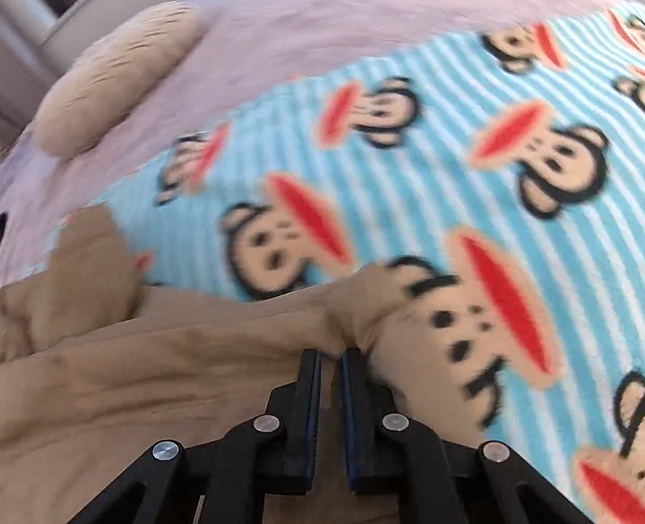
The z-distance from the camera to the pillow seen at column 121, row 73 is 35.1 cm.
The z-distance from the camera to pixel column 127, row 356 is 11.2 cm.
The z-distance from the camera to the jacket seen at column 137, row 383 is 11.4 cm.
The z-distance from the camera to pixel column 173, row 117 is 31.5 cm.
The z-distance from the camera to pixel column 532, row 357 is 11.6 cm.
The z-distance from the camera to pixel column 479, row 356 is 12.6 cm.
